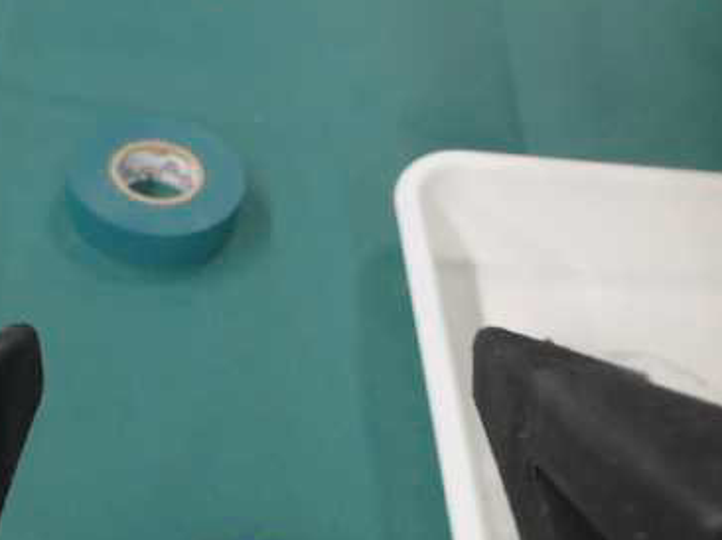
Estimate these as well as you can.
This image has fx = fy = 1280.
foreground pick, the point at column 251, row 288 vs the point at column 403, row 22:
point at column 251, row 288
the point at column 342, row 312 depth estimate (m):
0.480
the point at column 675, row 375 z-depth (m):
0.488
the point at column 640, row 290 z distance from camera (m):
0.530
